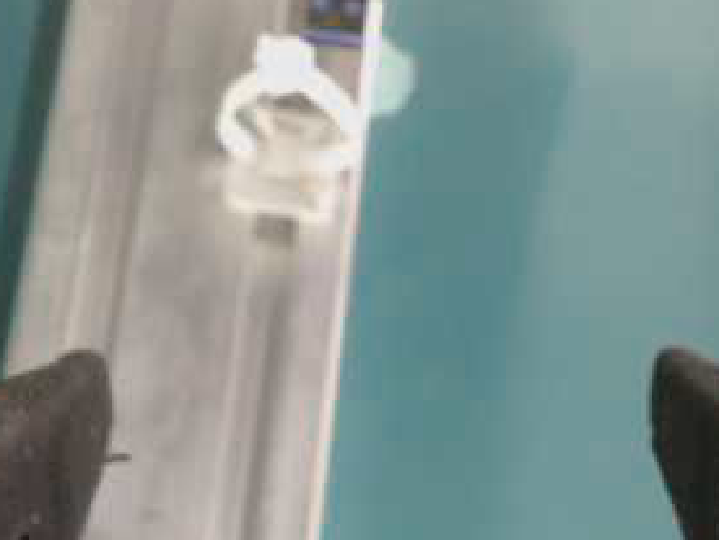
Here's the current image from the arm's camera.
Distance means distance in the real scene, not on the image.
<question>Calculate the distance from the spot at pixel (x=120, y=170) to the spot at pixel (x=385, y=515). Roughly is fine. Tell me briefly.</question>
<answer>About 83 mm apart.</answer>
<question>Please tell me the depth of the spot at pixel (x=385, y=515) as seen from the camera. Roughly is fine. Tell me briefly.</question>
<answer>Roughly 319 mm.</answer>
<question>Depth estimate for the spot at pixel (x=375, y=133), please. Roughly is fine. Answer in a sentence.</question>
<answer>The camera is 346 mm from the spot at pixel (x=375, y=133).</answer>
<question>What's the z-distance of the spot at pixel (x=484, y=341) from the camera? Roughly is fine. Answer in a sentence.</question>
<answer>It's about 333 mm away.</answer>
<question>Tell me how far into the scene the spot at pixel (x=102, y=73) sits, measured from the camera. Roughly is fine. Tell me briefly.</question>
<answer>316 mm, roughly.</answer>
